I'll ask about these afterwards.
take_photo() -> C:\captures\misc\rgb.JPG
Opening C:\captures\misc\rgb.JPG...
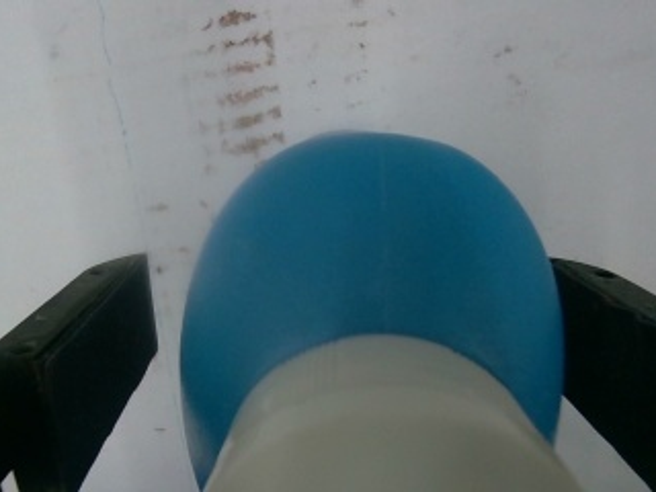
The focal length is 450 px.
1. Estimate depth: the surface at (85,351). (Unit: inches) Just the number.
2.7
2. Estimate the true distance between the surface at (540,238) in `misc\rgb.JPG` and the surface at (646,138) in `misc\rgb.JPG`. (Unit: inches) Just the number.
2.6
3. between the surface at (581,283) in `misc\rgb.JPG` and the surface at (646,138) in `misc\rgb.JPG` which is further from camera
surface at (646,138) in `misc\rgb.JPG`
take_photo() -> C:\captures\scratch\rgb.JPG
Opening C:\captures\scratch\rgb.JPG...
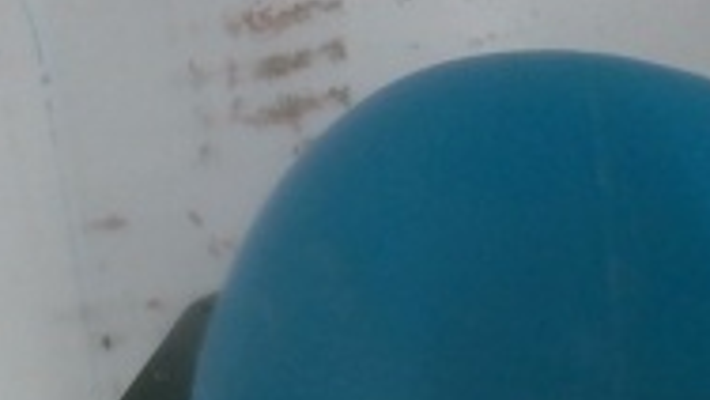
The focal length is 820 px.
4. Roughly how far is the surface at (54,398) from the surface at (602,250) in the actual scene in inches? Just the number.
7.5
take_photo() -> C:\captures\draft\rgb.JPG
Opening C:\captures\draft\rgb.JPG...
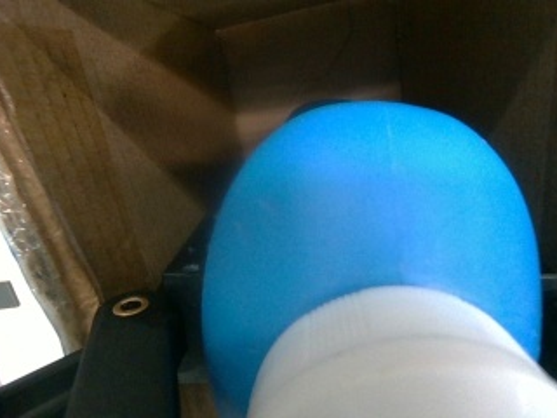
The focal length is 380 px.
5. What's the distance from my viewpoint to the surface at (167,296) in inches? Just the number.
3.5
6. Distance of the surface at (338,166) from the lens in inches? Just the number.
2.8
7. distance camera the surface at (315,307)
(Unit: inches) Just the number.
2.8
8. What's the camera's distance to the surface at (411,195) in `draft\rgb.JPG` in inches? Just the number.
2.7
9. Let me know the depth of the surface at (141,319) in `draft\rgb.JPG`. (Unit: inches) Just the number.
3.1
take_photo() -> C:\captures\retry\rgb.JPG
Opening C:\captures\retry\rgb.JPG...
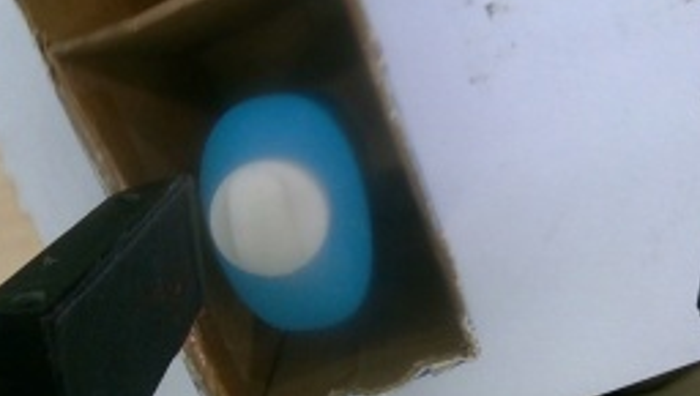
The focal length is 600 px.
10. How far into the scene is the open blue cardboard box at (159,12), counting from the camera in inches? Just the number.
7.5
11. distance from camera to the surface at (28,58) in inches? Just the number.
14.8
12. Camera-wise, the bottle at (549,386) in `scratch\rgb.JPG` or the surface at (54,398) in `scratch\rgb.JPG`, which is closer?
bottle at (549,386) in `scratch\rgb.JPG`
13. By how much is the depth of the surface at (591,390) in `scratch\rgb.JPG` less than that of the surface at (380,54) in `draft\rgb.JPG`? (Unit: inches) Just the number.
6.0
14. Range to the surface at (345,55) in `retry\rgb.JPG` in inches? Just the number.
13.9
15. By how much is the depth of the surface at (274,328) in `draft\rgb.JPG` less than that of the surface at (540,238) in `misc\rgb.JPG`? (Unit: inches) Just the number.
6.0
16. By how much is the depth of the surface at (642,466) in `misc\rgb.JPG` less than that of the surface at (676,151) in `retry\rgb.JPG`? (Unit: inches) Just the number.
11.2
